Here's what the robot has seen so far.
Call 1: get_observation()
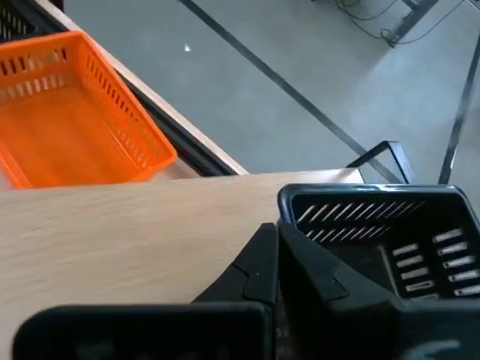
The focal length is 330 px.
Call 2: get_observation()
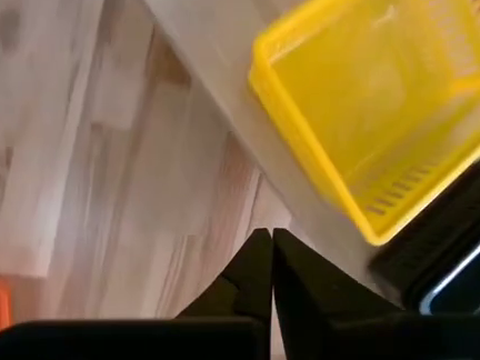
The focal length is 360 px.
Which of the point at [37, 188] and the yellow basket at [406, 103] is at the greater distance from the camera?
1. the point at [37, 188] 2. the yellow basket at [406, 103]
1
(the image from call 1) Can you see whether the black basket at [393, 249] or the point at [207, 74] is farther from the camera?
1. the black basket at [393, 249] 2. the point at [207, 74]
2
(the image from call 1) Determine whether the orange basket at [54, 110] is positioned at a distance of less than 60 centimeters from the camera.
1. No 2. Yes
2
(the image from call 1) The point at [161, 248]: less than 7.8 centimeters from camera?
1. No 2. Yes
1
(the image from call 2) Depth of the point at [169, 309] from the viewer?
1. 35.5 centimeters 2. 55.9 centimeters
1
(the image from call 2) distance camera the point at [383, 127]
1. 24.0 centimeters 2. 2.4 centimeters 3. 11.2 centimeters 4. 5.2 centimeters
1
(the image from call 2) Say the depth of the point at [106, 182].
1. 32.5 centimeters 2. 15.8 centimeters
1
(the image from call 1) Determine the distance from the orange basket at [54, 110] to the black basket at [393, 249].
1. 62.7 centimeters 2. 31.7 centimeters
2
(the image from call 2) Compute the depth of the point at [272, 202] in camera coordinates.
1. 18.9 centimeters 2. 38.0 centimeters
2
